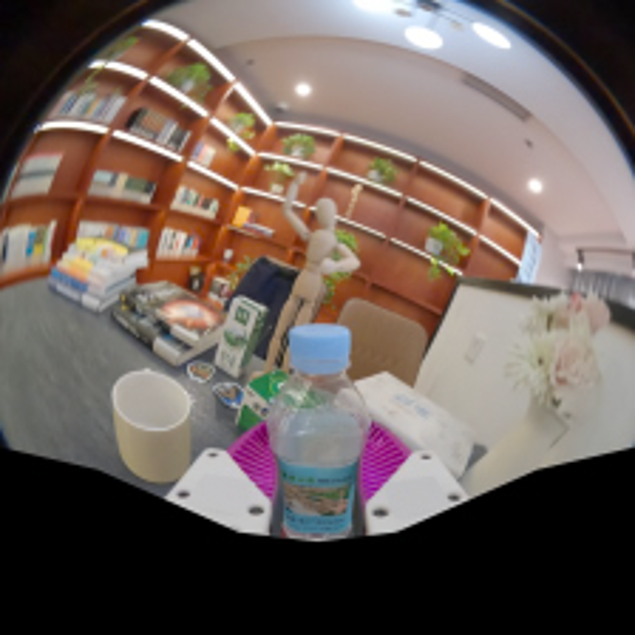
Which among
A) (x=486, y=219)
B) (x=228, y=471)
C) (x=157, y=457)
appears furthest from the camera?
(x=486, y=219)

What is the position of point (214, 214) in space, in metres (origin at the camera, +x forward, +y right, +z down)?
(2.352, -1.138, -1.106)

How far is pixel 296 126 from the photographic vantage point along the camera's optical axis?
2.099m

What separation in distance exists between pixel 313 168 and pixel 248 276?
1805mm

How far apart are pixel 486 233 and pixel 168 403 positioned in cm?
279.2

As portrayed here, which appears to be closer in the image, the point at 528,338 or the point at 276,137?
the point at 528,338

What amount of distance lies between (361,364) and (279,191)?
2.058 meters

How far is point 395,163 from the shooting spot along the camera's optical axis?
2123 mm

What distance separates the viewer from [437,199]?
2108mm

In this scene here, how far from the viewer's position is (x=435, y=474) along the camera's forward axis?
7.2cm

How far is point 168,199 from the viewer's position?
152.2 cm

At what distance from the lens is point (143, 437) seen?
142mm

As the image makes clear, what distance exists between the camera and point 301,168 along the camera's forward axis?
2.297 m

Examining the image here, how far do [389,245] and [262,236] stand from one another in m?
1.287

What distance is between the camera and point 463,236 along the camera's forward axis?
2.099 metres

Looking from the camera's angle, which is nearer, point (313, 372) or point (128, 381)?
point (313, 372)

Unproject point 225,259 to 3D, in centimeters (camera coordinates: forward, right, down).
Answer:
(263.8, -106.9, -64.7)

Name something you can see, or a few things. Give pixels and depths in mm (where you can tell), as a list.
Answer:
- clear plastic water bottle [316,446]
- white table [483,364]: 650 mm
- cream-coloured cup [151,426]
- wooden jointed mannequin [318,239]: 346 mm
